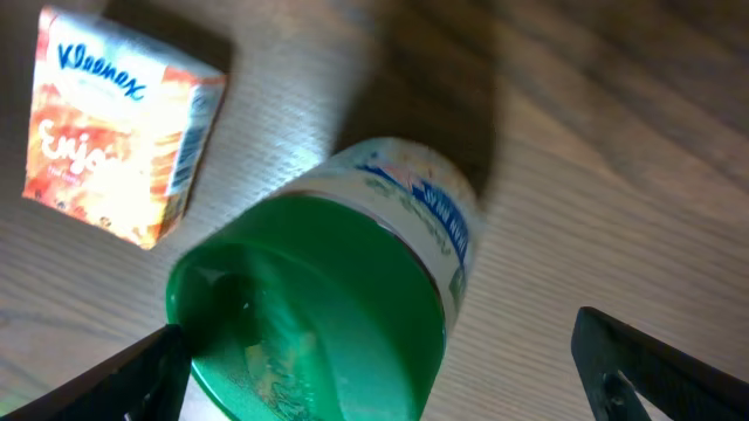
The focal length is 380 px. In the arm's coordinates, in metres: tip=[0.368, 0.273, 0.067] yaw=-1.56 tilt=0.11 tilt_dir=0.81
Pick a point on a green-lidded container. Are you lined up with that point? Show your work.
Green-lidded container: at (316, 294)
Going straight down, the gripper lands at: (370, 348)
Offset right in the picture ≈ -0.010 m
Offset up in the picture ≈ 0.022 m
Picture right, in the arm's axes = (cos(yaw), sin(yaw)) = (cos(-1.56), sin(-1.56)) = (0.011, -1.000)
Picture up, in the arm's axes = (-sin(yaw), cos(yaw)) = (1.000, 0.011)
Move = offset right × picture right + offset up × picture up = -0.010 × (0.011, -1.000) + 0.022 × (1.000, 0.011) = (0.022, 0.010) m
New position = tip + move = (0.368, 0.273) + (0.022, 0.010) = (0.390, 0.283) m
Distance to move = √(0.022² + 0.010²) = 0.024 m
Lined up (within 0.02 m)? 0.024 ≥ 0.02, so no
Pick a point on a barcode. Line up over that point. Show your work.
Barcode: at (193, 135)
Going straight down, the gripper lands at: (370, 348)
Offset right in the picture ≈ -0.071 m
Offset up in the picture ≈ 0.043 m
Picture right, in the arm's axes = (cos(yaw), sin(yaw)) = (cos(-1.56), sin(-1.56)) = (0.011, -1.000)
Picture up, in the arm's axes = (-sin(yaw), cos(yaw)) = (1.000, 0.011)
Move = offset right × picture right + offset up × picture up = -0.071 × (0.011, -1.000) + 0.043 × (1.000, 0.011) = (0.042, 0.071) m
New position = tip + move = (0.368, 0.273) + (0.042, 0.071) = (0.410, 0.344) m
Distance to move = √(0.042² + 0.071²) = 0.082 m
Lined up before moving (within 0.02 m)? 0.082 ≥ 0.02, so no
